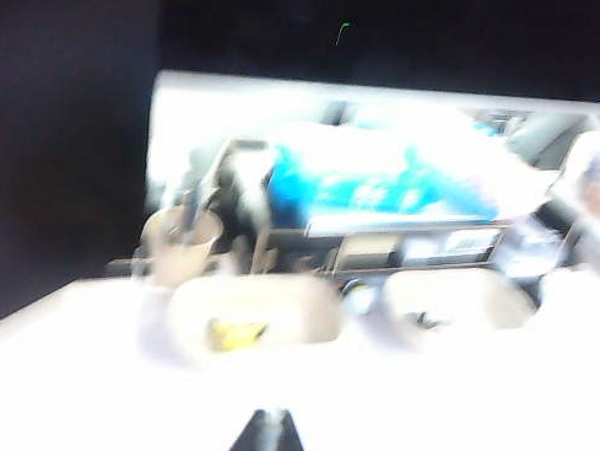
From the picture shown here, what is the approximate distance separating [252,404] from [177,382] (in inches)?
3.08

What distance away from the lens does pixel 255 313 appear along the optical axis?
2.146 feet

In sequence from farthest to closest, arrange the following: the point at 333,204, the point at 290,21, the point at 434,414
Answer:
the point at 333,204, the point at 434,414, the point at 290,21

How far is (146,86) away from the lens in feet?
1.747

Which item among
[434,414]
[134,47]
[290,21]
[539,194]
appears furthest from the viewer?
[539,194]

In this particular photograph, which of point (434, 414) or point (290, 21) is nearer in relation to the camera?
point (290, 21)

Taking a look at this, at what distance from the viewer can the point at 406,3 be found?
1.853 feet

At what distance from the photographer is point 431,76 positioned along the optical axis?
0.628m

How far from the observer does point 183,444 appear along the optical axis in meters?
0.520

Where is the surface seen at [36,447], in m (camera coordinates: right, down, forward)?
(-0.222, 0.187, 0.493)

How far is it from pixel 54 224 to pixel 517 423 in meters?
0.521

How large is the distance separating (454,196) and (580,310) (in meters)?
0.265

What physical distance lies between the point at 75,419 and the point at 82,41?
0.330 m

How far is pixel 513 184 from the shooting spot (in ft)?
2.341

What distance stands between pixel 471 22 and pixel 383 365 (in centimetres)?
39.7

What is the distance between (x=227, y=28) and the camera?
0.538 m

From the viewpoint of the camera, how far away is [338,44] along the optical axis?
1.883 ft

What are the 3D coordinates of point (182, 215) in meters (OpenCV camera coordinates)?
(-0.137, -0.012, 0.657)

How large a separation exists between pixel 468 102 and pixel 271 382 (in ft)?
1.303

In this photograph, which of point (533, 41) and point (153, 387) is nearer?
point (153, 387)

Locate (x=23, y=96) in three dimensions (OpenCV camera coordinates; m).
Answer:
(-0.212, -0.099, 0.439)

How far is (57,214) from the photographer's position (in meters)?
0.531

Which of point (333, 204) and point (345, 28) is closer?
point (345, 28)
